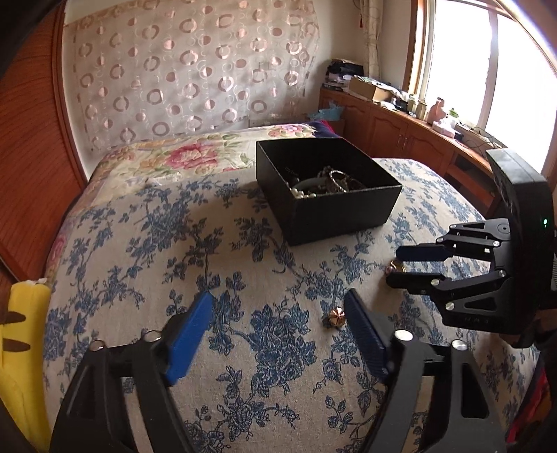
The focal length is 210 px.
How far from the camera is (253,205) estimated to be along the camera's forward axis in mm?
246

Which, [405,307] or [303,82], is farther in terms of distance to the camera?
[303,82]

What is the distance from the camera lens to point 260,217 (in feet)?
0.76

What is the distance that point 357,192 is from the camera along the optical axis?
0.18 metres

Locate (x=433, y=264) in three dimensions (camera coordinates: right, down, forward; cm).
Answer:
(17.7, 3.1, 19.6)

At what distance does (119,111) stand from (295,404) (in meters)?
2.18

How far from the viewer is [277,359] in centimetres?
13.3

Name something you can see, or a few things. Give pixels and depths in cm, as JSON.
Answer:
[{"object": "bed", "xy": [146, 250], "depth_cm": 19.1}, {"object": "small rose-gold flower earring", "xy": [337, 315], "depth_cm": 15.3}, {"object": "box", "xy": [341, 212], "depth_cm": 19.1}]

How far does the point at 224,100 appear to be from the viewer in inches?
63.82

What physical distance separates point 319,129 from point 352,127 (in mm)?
589

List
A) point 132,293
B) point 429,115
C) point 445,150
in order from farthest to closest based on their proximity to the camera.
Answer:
point 429,115 → point 445,150 → point 132,293

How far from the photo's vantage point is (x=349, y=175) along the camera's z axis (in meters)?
0.28

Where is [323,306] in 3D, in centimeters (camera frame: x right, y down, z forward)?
(3.7, 5.6, 16.4)

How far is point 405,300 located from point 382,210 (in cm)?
9.8

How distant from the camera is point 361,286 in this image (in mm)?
177

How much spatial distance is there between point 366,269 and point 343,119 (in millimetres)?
1912

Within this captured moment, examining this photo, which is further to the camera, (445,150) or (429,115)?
(429,115)

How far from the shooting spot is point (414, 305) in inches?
6.40
